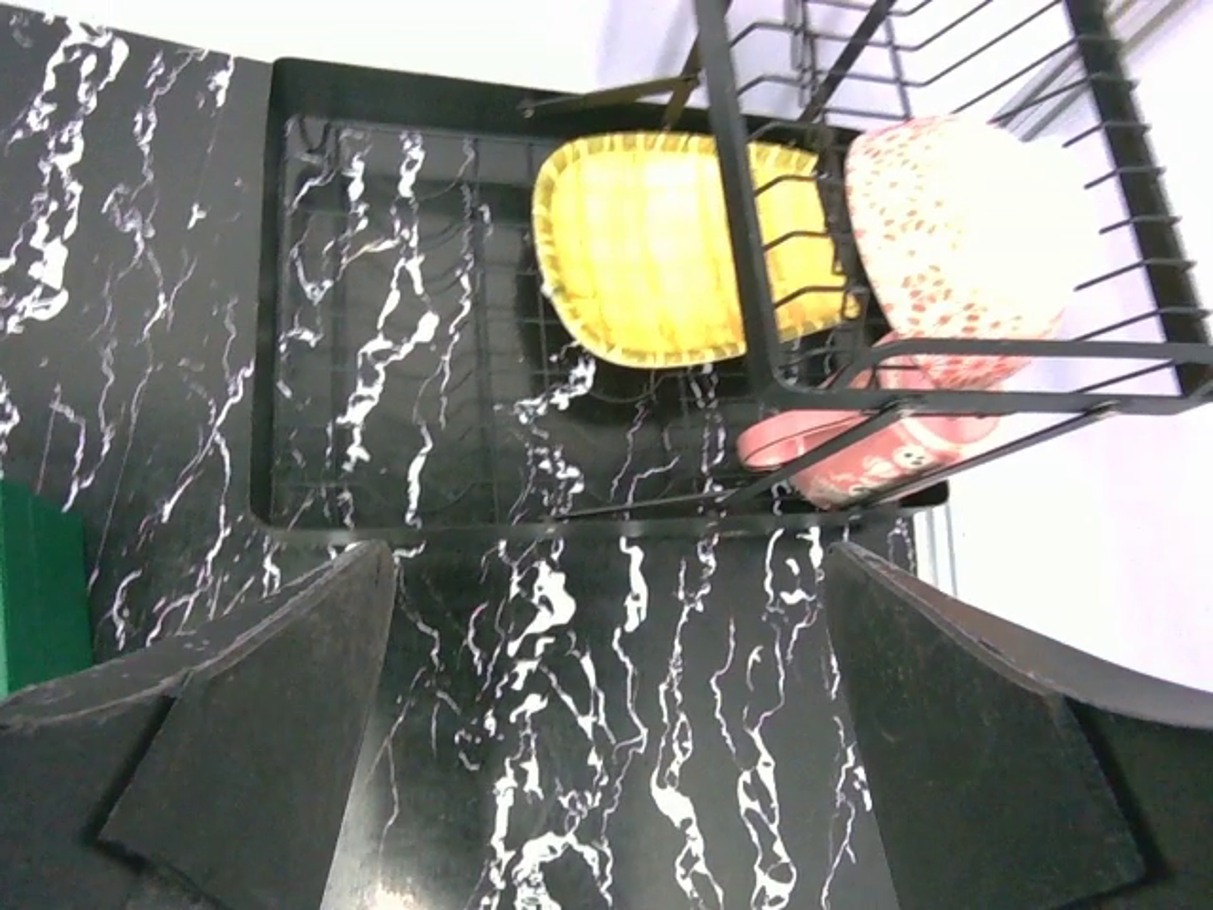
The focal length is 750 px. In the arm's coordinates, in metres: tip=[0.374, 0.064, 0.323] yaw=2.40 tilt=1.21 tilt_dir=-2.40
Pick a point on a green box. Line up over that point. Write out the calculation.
Green box: pixel (44, 592)
Going straight down, the gripper lands at: (490, 666)
Error right in the picture ≈ -0.217 m
Error up in the picture ≈ 0.026 m
Picture right, in the arm's axes = (cos(yaw), sin(yaw)) = (cos(2.40), sin(2.40)) = (-0.737, 0.675)
Picture up, in the arm's axes = (-sin(yaw), cos(yaw)) = (-0.675, -0.737)
Move = error right × picture right + error up × picture up = -0.217 × (-0.737, 0.675) + 0.026 × (-0.675, -0.737) = (0.142, -0.166) m
New position = tip + move = (0.374, 0.064) + (0.142, -0.166) = (0.516, -0.102) m
Distance to move = √(0.142² + (-0.166)²) = 0.218 m
Lined up already (within 0.02 m)? 0.218 ≥ 0.02, so no
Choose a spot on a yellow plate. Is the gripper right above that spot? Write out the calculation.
Yellow plate: pixel (633, 251)
Going straight down, the gripper lands at: (490, 666)
Error right in the picture ≈ 0.080 m
Error up in the picture ≈ 0.270 m
Picture right, in the arm's axes = (cos(yaw), sin(yaw)) = (cos(2.40), sin(2.40)) = (-0.737, 0.675)
Picture up, in the arm's axes = (-sin(yaw), cos(yaw)) = (-0.675, -0.737)
Move = error right × picture right + error up × picture up = 0.080 × (-0.737, 0.675) + 0.270 × (-0.675, -0.737) = (-0.241, -0.145) m
New position = tip + move = (0.374, 0.064) + (-0.241, -0.145) = (0.133, -0.081) m
Distance to move = √((-0.241)² + (-0.145)²) = 0.281 m
Lined up (within 0.02 m)? 0.281 ≥ 0.02, so no
